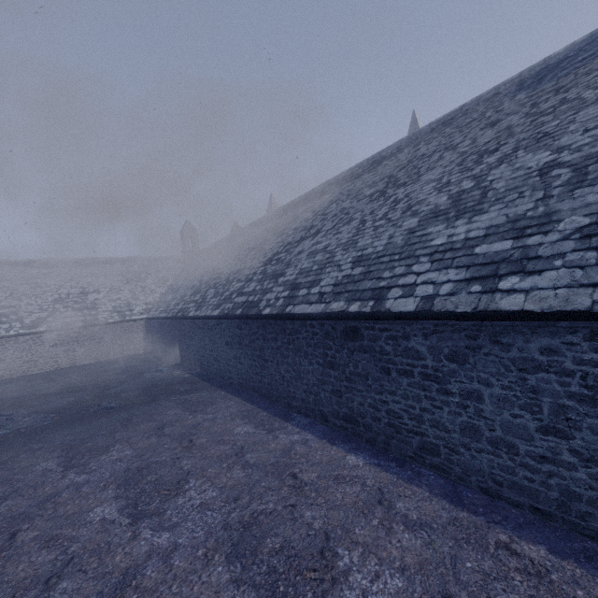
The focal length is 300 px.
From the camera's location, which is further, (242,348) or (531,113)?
(242,348)

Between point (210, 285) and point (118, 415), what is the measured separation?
8.42 meters

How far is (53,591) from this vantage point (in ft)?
12.5

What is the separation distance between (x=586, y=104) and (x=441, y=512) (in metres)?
7.77

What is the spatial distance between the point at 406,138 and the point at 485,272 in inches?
370

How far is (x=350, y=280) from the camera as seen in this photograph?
280 inches

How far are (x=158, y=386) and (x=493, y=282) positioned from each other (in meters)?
13.5

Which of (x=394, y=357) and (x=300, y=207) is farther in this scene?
(x=300, y=207)

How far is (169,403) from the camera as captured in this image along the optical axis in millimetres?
10859

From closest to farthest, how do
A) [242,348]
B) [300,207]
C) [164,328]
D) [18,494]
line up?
[18,494], [242,348], [300,207], [164,328]

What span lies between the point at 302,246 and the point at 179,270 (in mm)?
23911

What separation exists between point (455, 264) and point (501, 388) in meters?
2.07

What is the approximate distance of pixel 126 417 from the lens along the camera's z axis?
391 inches

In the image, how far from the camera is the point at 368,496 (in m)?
4.87

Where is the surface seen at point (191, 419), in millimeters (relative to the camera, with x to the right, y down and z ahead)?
(-3285, 3655, 9102)

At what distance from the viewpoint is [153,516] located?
16.4ft

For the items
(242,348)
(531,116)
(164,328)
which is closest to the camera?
(531,116)

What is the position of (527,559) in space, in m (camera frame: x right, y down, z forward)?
(2.69, 3.06, 3.52)

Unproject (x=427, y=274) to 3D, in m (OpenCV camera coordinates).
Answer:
(2.35, -0.45, 5.47)

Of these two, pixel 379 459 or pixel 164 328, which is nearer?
pixel 379 459

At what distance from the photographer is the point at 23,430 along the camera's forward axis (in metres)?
9.84

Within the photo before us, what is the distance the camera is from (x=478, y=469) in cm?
463

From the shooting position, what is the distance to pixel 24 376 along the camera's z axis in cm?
2030
